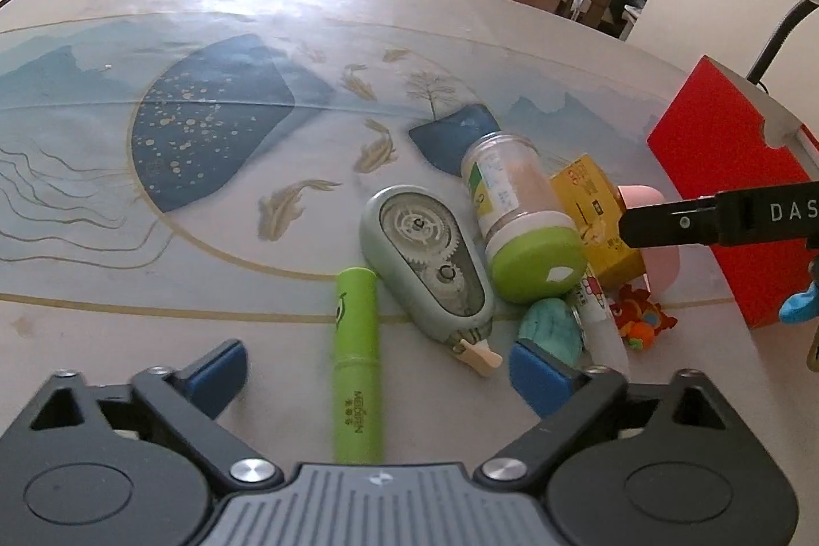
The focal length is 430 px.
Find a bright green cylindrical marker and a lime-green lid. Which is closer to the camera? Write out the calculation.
Bright green cylindrical marker: pixel (357, 367), depth ≈ 14.9 cm
Lime-green lid: pixel (537, 265), depth ≈ 17.2 cm
Compare the depths: 14.9 < 17.2
Closer to the camera: bright green cylindrical marker
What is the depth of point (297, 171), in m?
0.224
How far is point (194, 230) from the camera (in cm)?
18.8
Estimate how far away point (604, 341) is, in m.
0.174
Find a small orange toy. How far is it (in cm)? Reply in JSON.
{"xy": [639, 318], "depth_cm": 19.6}
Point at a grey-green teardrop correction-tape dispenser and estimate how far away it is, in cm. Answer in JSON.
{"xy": [424, 272], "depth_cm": 18.3}
